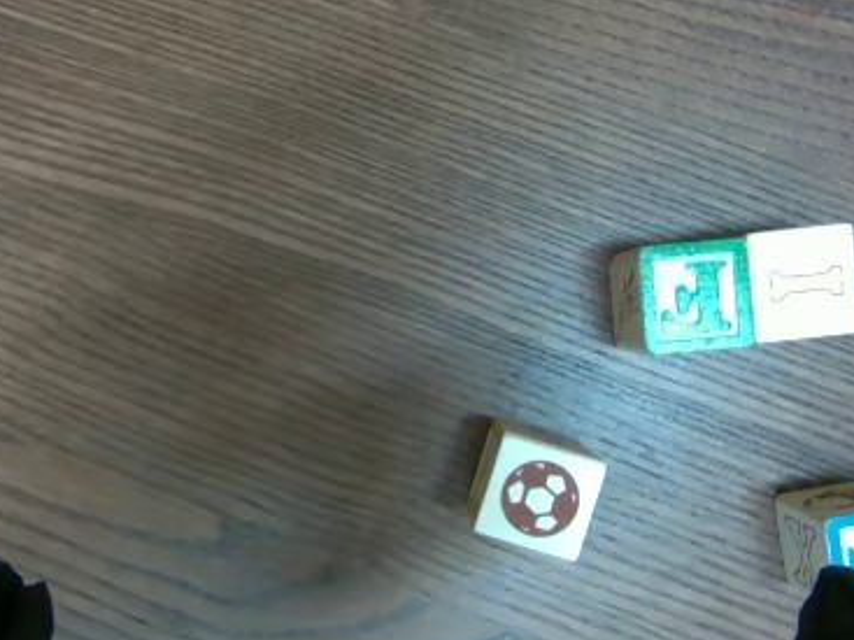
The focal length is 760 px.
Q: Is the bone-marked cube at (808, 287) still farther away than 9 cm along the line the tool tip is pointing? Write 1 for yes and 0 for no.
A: 1
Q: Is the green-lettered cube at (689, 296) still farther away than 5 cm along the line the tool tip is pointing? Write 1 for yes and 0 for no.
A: 1
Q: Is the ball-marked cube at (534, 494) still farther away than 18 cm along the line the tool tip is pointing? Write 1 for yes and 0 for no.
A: 0
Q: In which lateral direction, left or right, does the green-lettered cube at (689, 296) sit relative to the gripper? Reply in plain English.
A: For alignment with the green-lettered cube at (689, 296), the direction of travel is right.
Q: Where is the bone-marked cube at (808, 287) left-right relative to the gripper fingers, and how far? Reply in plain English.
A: The left-right offset of the bone-marked cube at (808, 287) with respect to the end effector is 12 cm to the right.
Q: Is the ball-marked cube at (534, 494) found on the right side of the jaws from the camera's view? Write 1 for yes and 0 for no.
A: 1
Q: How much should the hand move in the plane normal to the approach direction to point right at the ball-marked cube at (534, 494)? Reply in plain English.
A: To line the gripper up with the ball-marked cube at (534, 494) in its own frame, it should move 4 cm to the right and 6 cm down.
